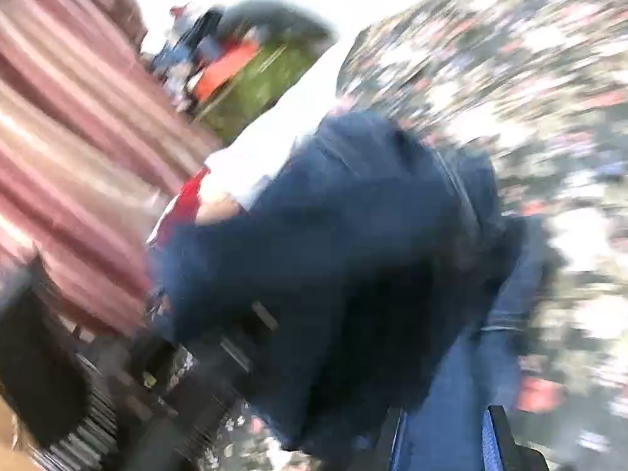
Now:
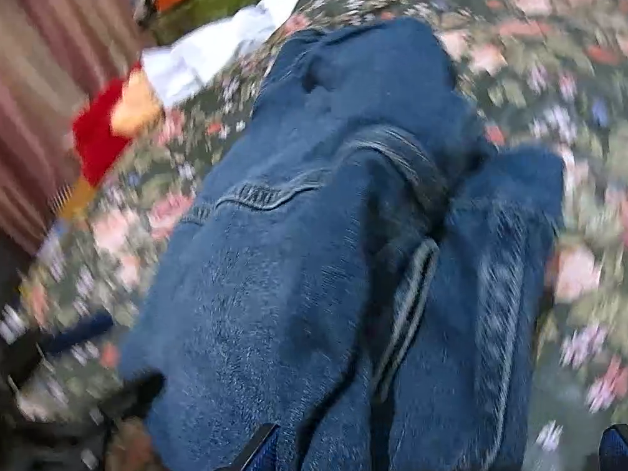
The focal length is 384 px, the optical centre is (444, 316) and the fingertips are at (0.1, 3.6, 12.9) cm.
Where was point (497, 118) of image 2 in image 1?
[527, 191]
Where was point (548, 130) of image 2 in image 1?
[572, 193]
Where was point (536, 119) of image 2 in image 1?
[561, 184]
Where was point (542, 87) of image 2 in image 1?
[562, 154]
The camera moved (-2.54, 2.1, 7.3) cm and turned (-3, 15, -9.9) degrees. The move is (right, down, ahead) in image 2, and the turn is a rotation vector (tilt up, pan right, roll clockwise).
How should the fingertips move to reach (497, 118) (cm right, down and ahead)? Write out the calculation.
Match in image 1: (527, 191)
Lens distortion: too large to triangulate
Estimated depth: about 23.9 cm
Right of the camera: about 3.7 cm
Down from the camera: about -13.8 cm
Offset = (right, down, depth) - fingertips = (3.7, -13.8, 23.9) - (0.1, 3.6, 12.9) = (3.6, -17.4, 11.0) cm
Between the fingers? no
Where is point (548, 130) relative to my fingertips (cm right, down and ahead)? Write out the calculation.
Match in image 1: (572, 193)
Lens distortion: too large to triangulate
Estimated depth: about 22.6 cm
Right of the camera: about 6.9 cm
Down from the camera: about -12.4 cm
Offset = (right, down, depth) - fingertips = (6.9, -12.4, 22.6) - (0.1, 3.6, 12.9) = (6.8, -16.0, 9.7) cm
Between the fingers? no
